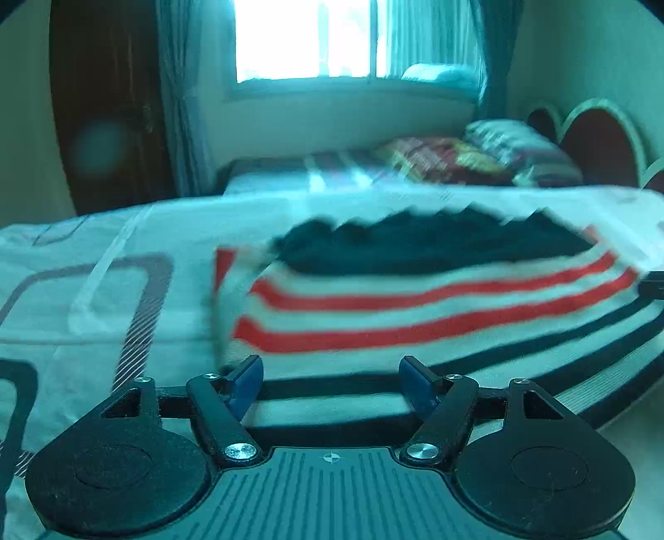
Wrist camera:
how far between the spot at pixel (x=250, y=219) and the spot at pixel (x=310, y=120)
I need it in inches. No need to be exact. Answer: It comes to 58 inches.
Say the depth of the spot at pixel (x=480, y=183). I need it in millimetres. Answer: 1171 millimetres from the camera.
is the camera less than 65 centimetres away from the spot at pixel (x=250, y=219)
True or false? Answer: true
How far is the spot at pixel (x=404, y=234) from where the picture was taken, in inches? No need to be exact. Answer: Looks like 12 inches.
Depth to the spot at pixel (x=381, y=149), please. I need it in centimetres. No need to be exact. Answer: The spot at pixel (x=381, y=149) sits about 153 centimetres away.
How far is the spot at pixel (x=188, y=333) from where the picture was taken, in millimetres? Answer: 207 millimetres, roughly.
